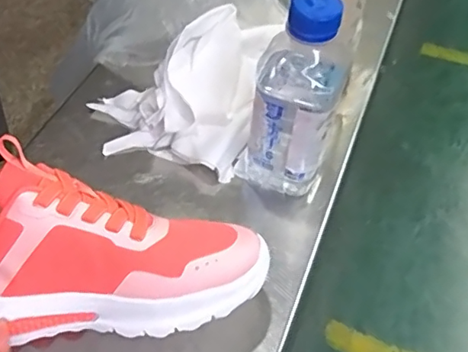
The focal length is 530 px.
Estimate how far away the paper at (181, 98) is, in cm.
47.2
